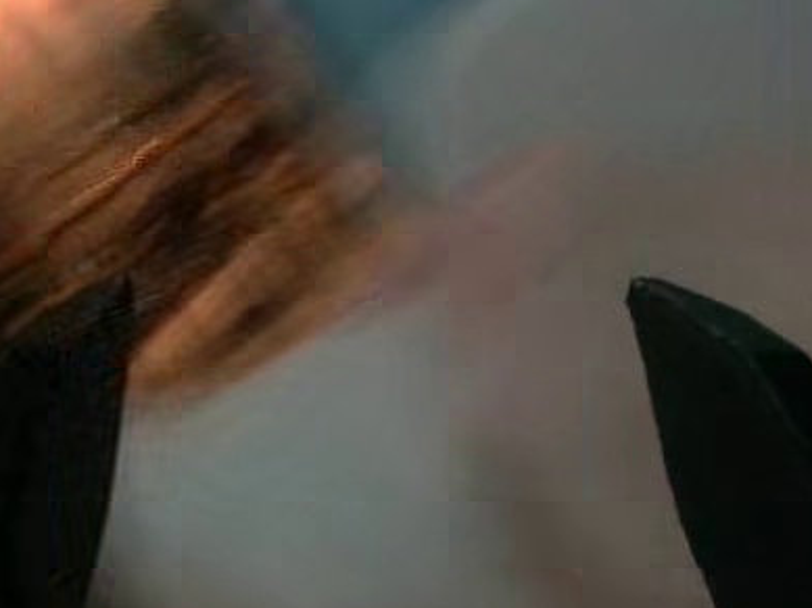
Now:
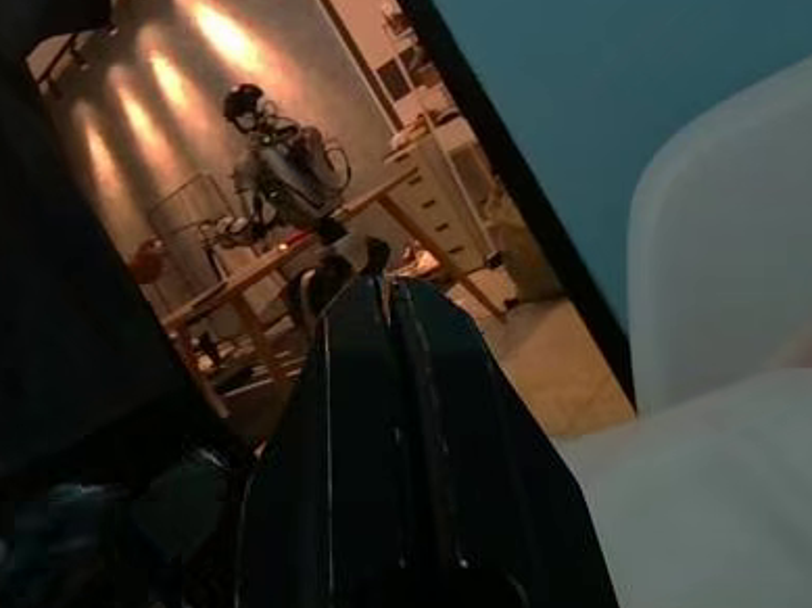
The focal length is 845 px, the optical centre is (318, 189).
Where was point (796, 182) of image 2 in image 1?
[524, 76]
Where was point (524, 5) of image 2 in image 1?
out of view
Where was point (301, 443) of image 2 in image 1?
on the gripper
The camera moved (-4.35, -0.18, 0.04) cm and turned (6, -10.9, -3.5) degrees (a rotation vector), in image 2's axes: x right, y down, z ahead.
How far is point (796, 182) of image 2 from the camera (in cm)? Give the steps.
In image 1: (524, 76)
Lens distortion: small
With the camera's turn undone = (524, 76) rotated by (-6, 10.9, 3.5) degrees = (707, 179)
Shift in x = 707 - 796 = -89 px
Pixels from centre = 707 - 318 = 389 px
Depth = (focal length * move right - pixels from centre * move ahead) / shift = (845 * (-4.35) - 389 * 0.04) / (-89) = (-3675.75 - 15.56) / (-89) = -3691.31 / (-89) = 41.5 cm
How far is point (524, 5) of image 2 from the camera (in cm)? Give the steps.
In image 1: out of view, so can't triangulate
Estimated depth ~ 53.2 cm
